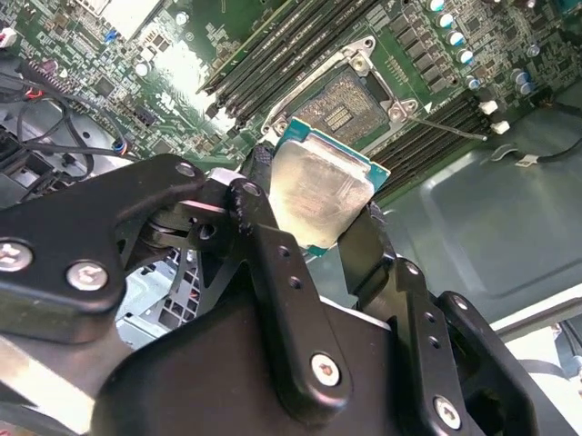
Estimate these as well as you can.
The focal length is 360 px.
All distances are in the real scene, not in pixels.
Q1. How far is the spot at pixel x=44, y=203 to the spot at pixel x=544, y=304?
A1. about 8.0 inches

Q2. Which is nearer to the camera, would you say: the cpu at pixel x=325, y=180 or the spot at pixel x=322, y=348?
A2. the spot at pixel x=322, y=348

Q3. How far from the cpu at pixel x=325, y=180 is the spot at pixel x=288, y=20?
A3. about 5.8 inches

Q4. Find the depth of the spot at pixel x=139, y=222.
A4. about 3.4 inches

